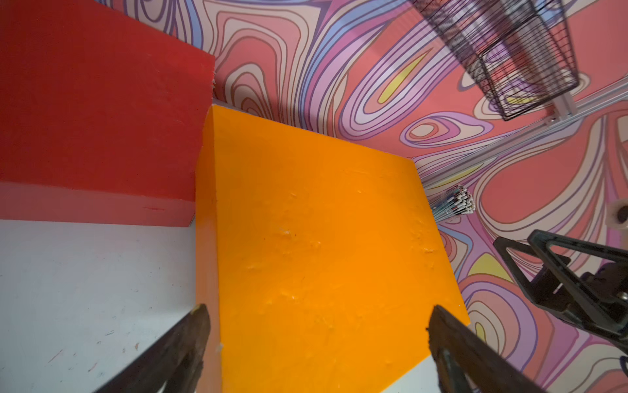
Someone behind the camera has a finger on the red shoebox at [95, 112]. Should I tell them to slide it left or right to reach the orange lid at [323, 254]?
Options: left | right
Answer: right
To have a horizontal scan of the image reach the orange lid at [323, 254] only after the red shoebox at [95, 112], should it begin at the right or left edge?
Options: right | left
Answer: left
